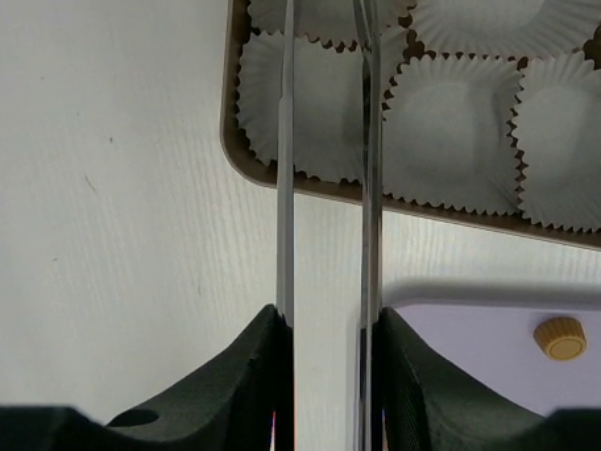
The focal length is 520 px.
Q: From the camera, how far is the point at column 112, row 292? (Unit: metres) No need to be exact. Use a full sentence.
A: Along the camera's viewing axis, the point at column 112, row 292 is 0.31 metres out.
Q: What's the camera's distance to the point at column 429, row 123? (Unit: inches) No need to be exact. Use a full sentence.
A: The point at column 429, row 123 is at a depth of 9 inches.
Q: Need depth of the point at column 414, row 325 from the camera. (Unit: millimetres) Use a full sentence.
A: Along the camera's viewing axis, the point at column 414, row 325 is 286 millimetres out.
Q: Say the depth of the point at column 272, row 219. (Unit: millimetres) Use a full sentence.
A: The distance from the camera to the point at column 272, row 219 is 278 millimetres.
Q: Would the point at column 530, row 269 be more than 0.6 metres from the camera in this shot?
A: nope
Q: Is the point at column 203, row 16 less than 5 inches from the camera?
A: nope
